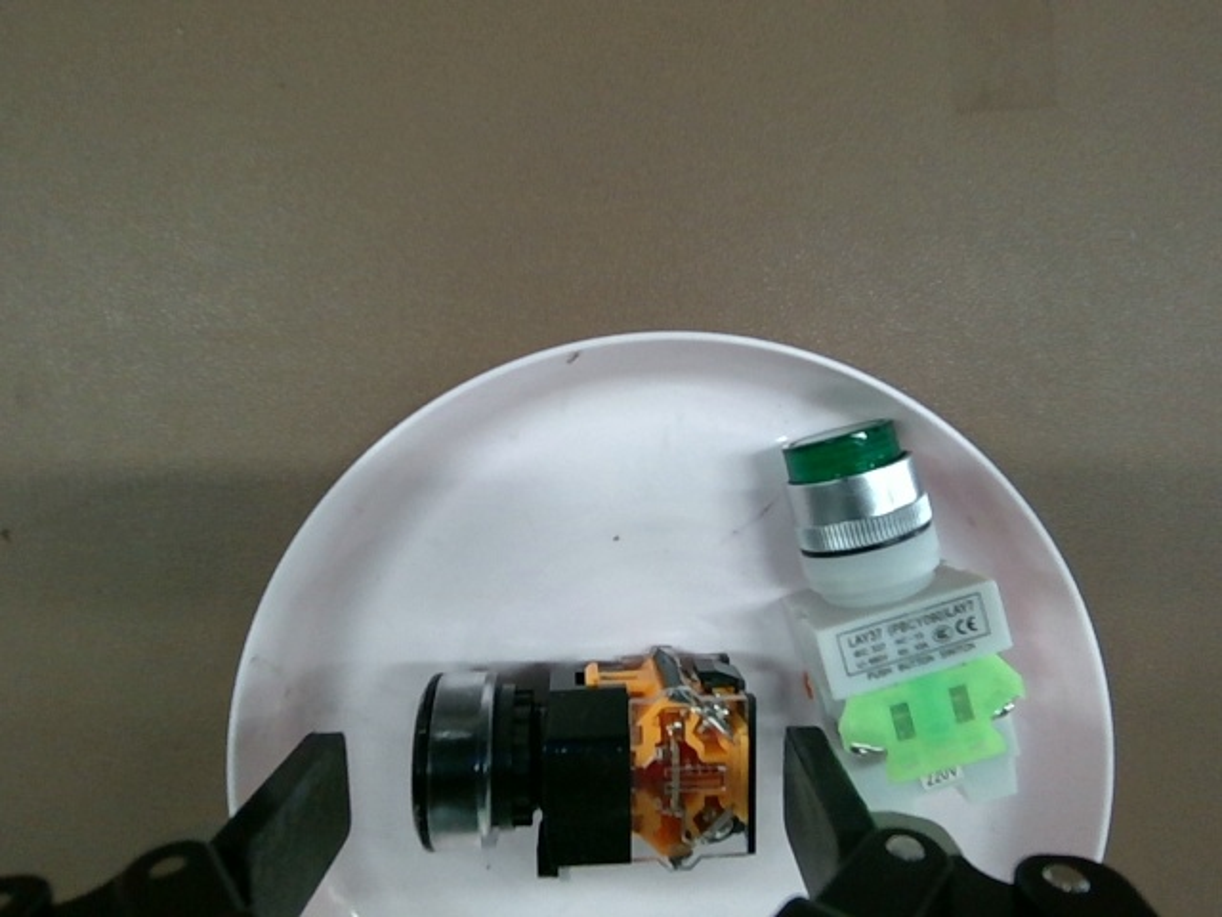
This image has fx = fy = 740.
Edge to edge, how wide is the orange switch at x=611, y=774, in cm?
A grasp on the orange switch at x=611, y=774 requires a jaw opening of about 4 cm.
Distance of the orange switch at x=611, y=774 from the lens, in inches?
The camera sees the orange switch at x=611, y=774 at a depth of 6 in.
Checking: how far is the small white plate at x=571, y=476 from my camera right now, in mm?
The estimated depth of the small white plate at x=571, y=476 from the camera is 166 mm.
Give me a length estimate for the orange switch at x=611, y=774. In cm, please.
End to end, the orange switch at x=611, y=774 spans about 7 cm.
